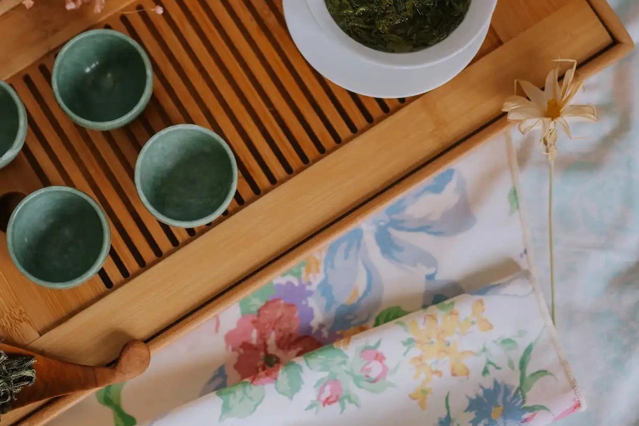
1. Check whether the width of the green jade teacup @ (186, 175) is under 0.025 metres. Reply YES or NO.
NO
2. What's the z-distance of the wooden tea scoop from the camera? (Unit: m)
The wooden tea scoop sits about 0.605 metres away.
